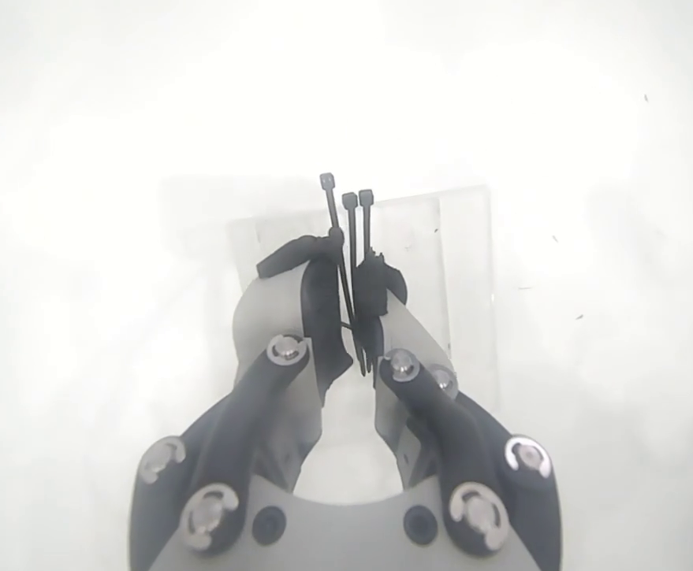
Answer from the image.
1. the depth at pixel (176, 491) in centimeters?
About 7cm
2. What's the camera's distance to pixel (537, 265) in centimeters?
About 18cm
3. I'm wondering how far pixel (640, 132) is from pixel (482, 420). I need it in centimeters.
About 18cm
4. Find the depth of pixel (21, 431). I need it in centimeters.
About 17cm
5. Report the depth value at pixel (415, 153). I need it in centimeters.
About 16cm
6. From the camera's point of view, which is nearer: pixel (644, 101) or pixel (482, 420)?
Pixel (482, 420)
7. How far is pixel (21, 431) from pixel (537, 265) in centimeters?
About 26cm
